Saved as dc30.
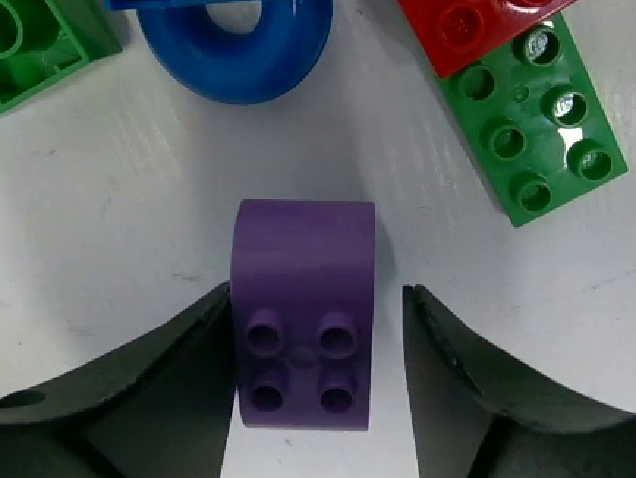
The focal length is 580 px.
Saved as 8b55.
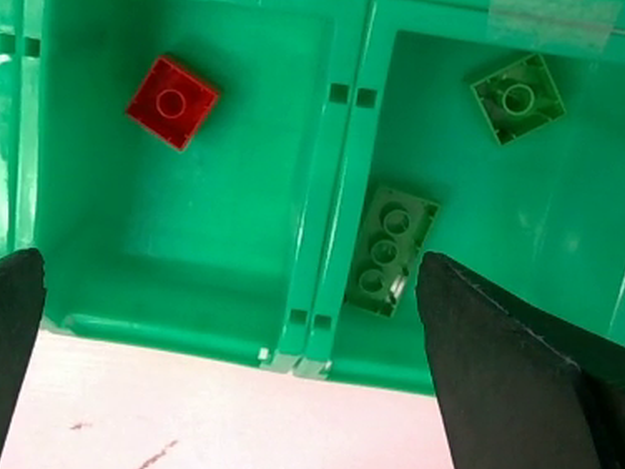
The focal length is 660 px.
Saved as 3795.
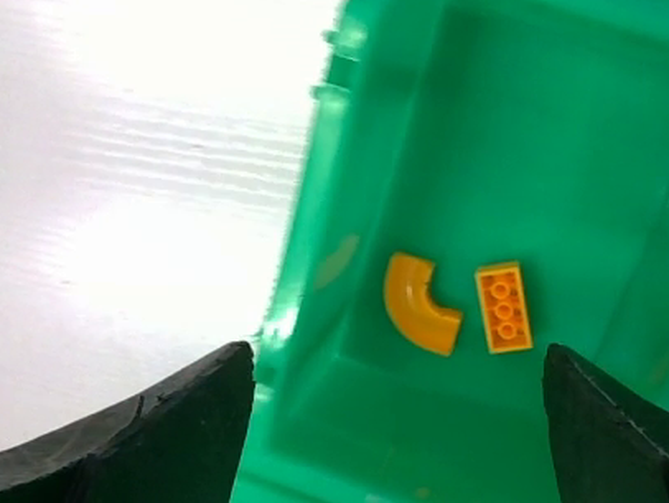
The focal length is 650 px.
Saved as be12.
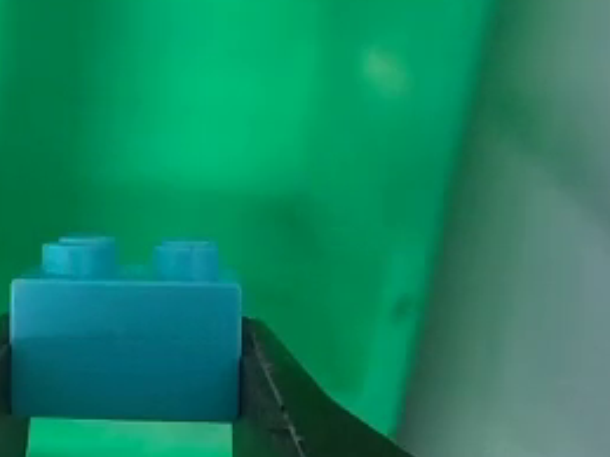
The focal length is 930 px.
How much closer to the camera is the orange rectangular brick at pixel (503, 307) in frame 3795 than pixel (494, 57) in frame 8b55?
55 mm
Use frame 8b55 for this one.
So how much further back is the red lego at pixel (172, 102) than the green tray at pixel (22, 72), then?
62 mm
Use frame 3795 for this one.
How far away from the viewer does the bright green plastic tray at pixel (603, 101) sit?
219 mm
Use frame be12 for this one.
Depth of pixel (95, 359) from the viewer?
127 mm
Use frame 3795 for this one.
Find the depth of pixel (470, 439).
235 mm
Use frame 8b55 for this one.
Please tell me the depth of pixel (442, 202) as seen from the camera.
323 mm
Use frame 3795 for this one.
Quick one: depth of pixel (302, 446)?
207 mm
